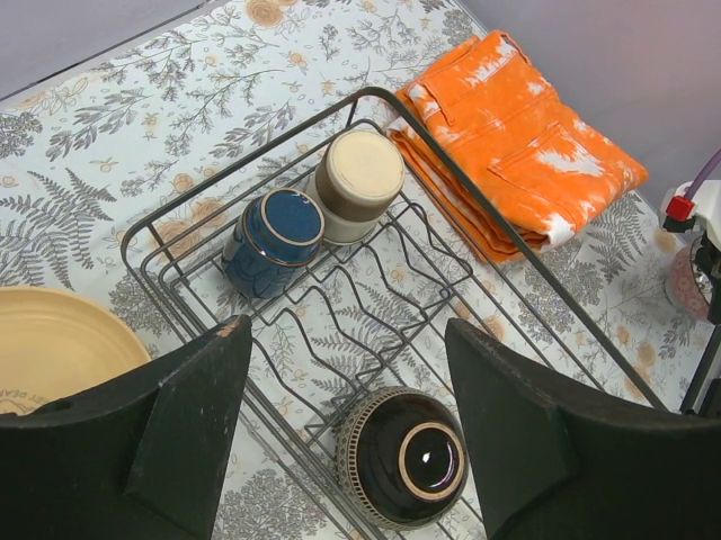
Are the camera and pixel 325,408 separated by more than 80 centimetres? Yes or no? -> no
How far do you reckon pixel 325,408 is from pixel 496,128? Report lengths in centimeters. -> 35.8
depth from camera for pixel 181,51
Report lengths in centimeters. -> 44.7
Pixel 372,370 from pixel 587,318, distance? Report lengths in centimeters. -> 19.1
Which is at less depth: pixel 372,370 or pixel 496,128? -> pixel 372,370
Tell me how far into the scene pixel 318,501 sits, measured from the camera. Report lengths in centimeters. -> 36.3
Can you estimate how far pixel 318,501 is from pixel 649,144? Report lengths in centimeters. -> 61.6
